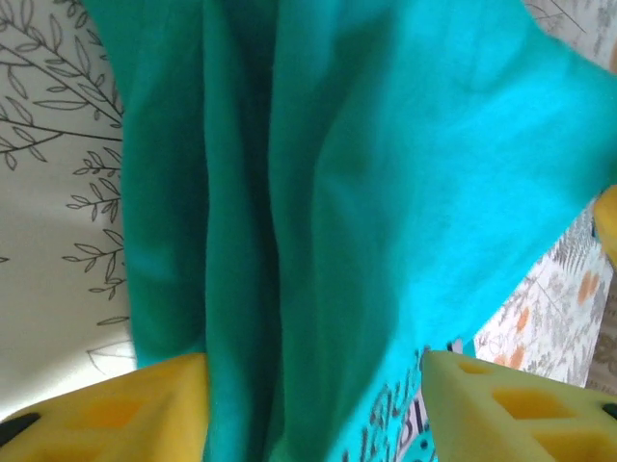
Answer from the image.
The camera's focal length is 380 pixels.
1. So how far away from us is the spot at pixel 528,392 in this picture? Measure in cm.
7.1 cm
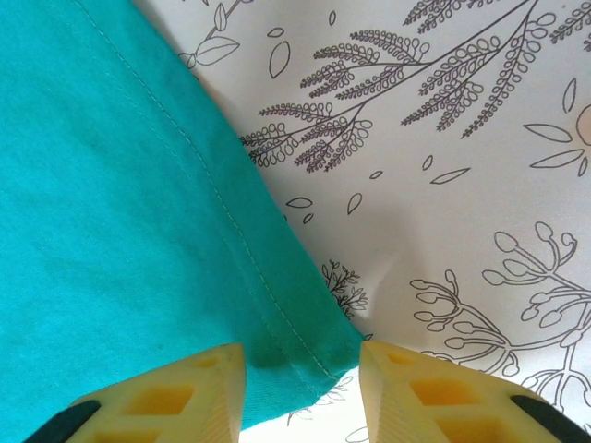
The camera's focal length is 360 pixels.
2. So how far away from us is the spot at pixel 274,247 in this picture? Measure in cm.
9.8 cm
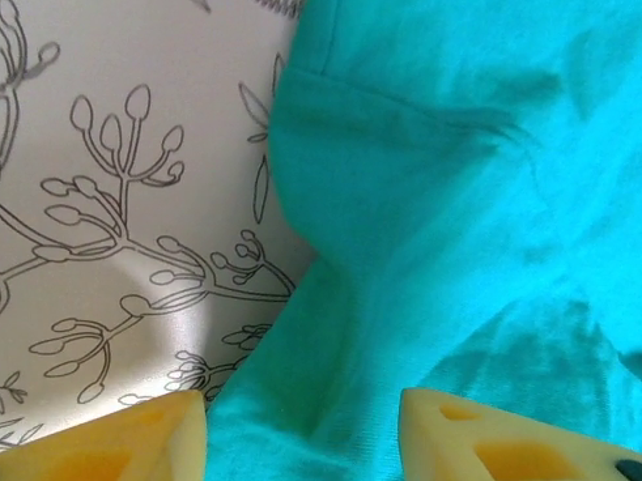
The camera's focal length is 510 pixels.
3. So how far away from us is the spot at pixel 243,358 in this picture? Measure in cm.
11.2 cm
